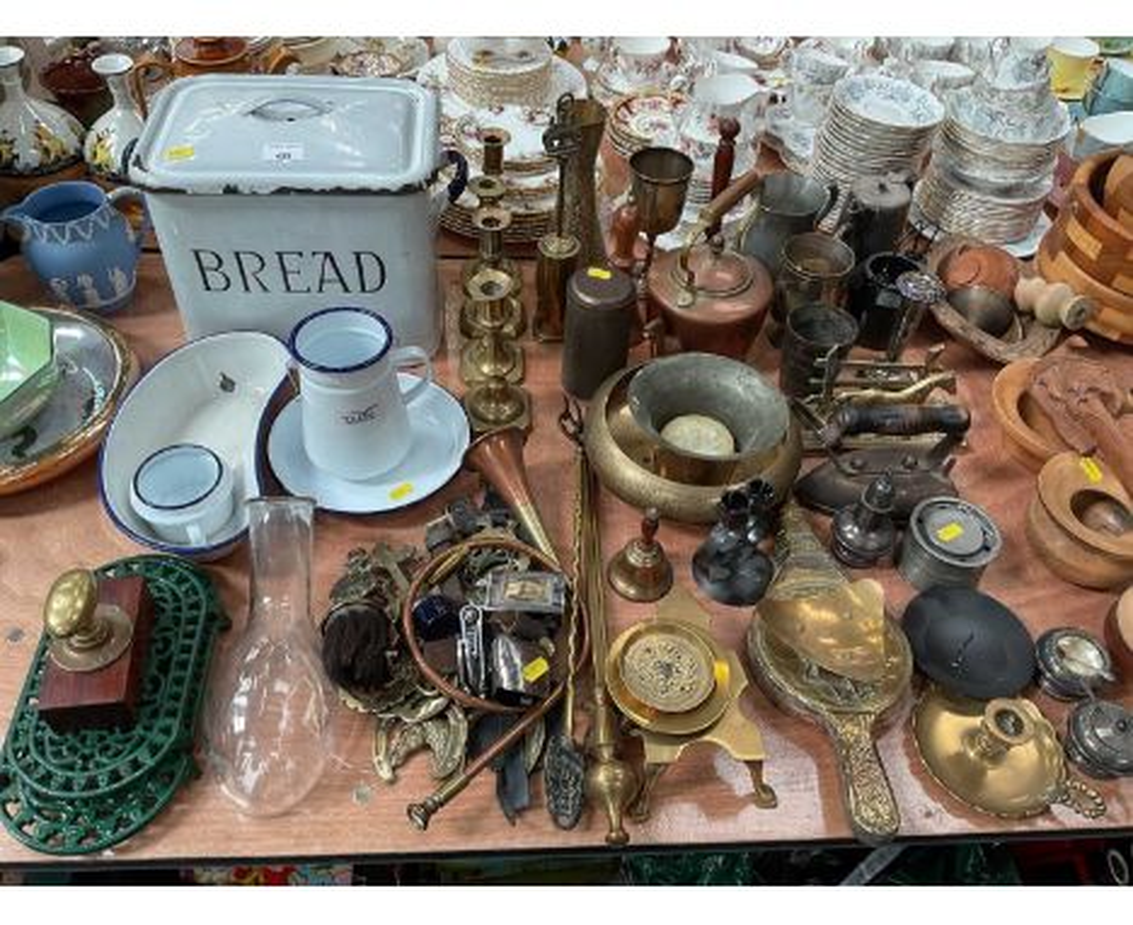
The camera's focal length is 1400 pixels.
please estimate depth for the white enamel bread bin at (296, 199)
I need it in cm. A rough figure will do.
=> 145 cm
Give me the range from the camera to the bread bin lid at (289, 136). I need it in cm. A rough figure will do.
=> 148 cm
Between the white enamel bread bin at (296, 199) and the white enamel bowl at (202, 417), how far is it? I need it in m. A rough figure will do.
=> 0.27 m
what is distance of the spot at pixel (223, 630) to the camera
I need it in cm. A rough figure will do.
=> 137 cm
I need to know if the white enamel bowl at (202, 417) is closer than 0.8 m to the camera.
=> Nope
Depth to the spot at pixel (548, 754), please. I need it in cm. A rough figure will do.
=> 129 cm
